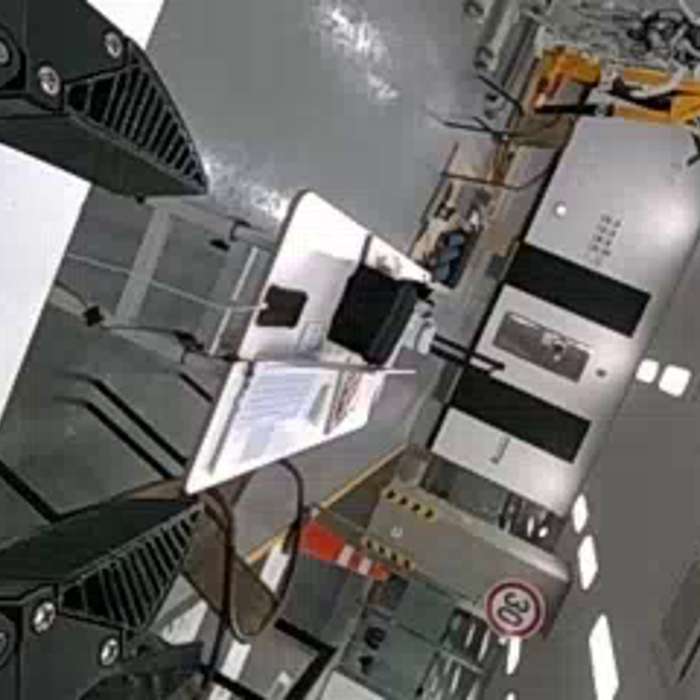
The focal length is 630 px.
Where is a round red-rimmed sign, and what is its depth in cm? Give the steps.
Pixel: (514, 599)
Edge pixels: (485, 609), (543, 609)
Size in pixels = 543 - 485 = 58 px
Real size ≈ 45.2 cm
Distance from the camera = focal length · real size / size in pixels = 630 · 45.2 / 58 = 491.0 cm
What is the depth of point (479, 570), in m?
7.719
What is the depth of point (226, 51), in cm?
185.9
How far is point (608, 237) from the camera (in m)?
8.885
